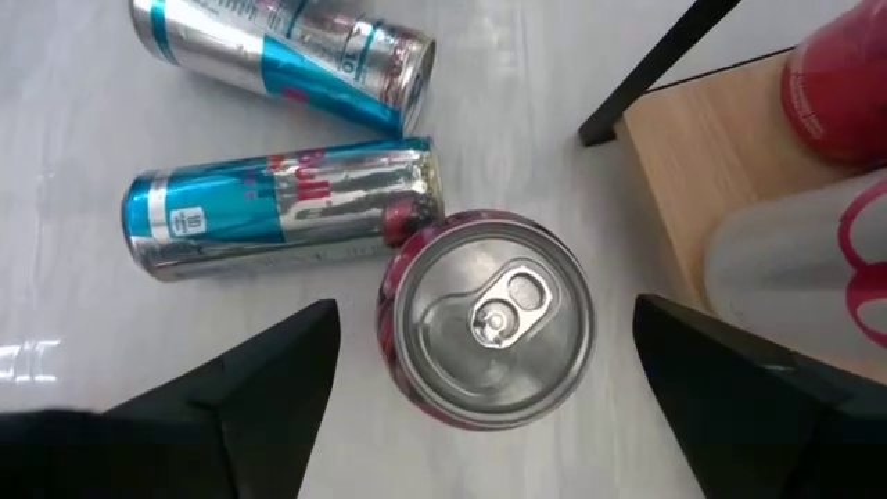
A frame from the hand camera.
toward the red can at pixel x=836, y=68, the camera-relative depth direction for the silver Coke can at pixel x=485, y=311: farther
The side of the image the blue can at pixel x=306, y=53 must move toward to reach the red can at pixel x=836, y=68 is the right.
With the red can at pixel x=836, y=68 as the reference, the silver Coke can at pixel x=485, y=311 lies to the left in the picture.
